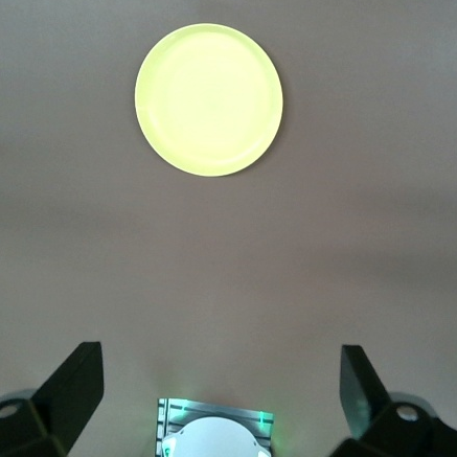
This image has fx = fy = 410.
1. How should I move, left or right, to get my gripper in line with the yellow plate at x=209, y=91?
left
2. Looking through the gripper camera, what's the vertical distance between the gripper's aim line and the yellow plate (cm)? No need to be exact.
up by 16 cm
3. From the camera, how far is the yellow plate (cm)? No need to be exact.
51 cm
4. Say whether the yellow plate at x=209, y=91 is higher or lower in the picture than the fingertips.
higher
